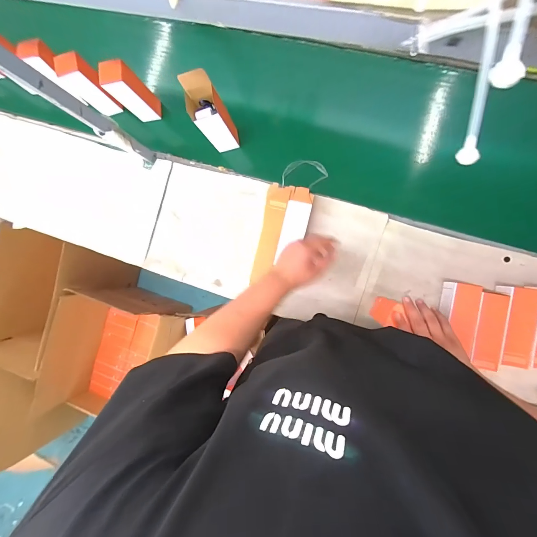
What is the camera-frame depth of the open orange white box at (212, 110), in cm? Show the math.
Edge pixels: (185, 72), (230, 150)
Actual span across the view ≈ 22.8 cm
Span in pixels = √((230 - 185)² + (150 - 72)²) = 90 px
Focal length ≈ 270 px
Depth = focal length × actual span / span in pixels = 270 × 22.8 / 90 = 68.4 cm
